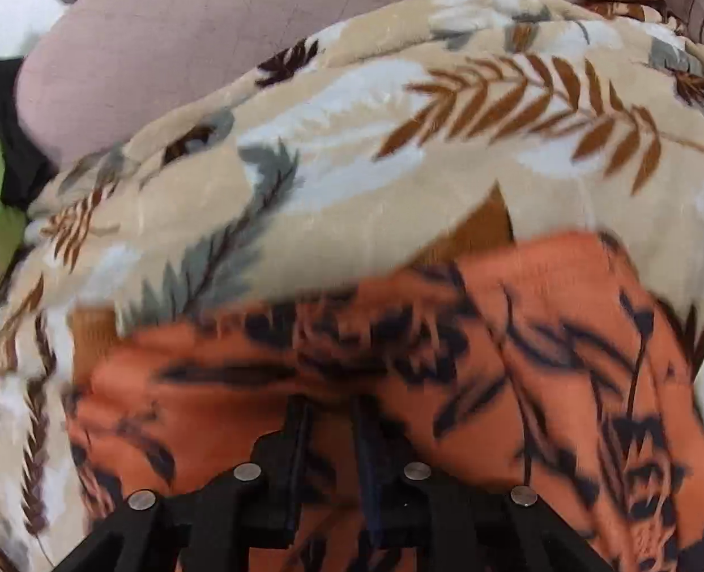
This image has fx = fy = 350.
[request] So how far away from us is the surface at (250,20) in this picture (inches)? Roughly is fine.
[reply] 8
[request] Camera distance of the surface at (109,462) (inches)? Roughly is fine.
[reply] 4
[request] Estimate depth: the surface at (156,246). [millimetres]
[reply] 197
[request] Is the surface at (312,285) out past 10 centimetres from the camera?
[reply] Yes
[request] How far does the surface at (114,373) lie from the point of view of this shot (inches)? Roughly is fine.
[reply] 4
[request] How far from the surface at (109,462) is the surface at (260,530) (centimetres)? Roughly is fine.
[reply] 10
